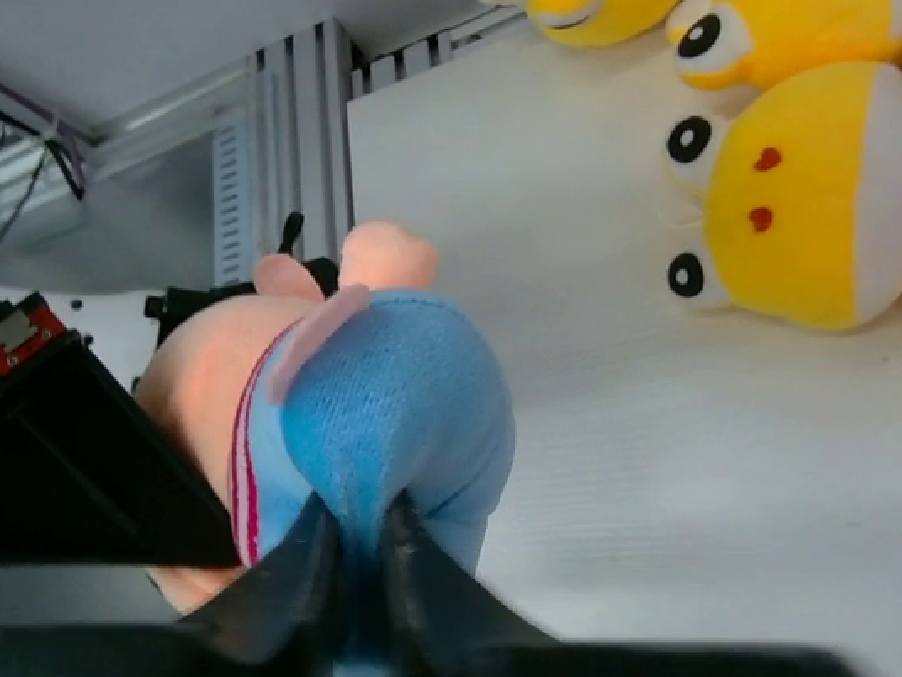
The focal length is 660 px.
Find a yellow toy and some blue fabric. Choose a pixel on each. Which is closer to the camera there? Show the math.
Yellow toy: pixel (808, 181), depth: about 28.5 cm
Blue fabric: pixel (401, 405), depth: about 13.2 cm
Depths: 13.2 < 28.5
Closer to the camera: blue fabric
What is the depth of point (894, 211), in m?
0.279
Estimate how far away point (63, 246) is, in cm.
65.6
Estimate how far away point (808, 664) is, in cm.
3.4
